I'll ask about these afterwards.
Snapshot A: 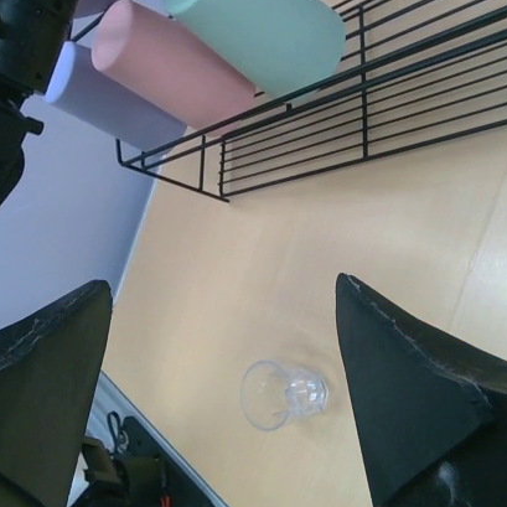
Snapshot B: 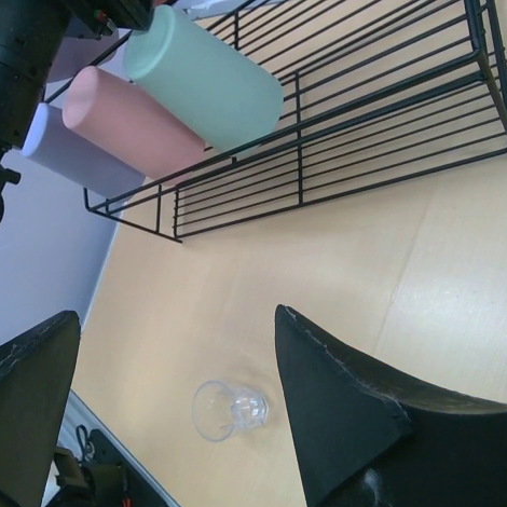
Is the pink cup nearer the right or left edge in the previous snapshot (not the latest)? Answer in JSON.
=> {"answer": "left"}
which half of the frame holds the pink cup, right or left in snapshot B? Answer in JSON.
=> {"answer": "left"}
